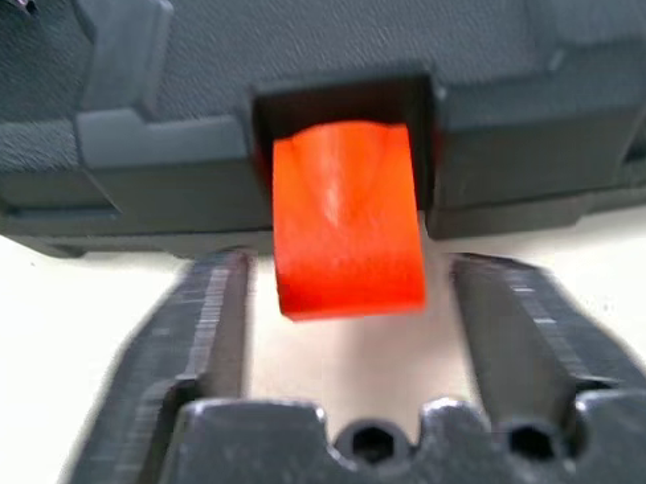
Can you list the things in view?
A black textured case, an orange-red latch, a dark two-fingered gripper and a pale surface.
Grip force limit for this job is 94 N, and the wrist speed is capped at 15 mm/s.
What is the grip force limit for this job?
The grip force limit is 94 N.
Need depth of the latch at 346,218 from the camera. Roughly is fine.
That's 4 in.
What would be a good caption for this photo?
A robot gripper's open jaws reach toward a bright part on a dark plastic case.
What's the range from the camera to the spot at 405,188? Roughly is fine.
Around 4 in.
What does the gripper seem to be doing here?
Opening or closing a case latch
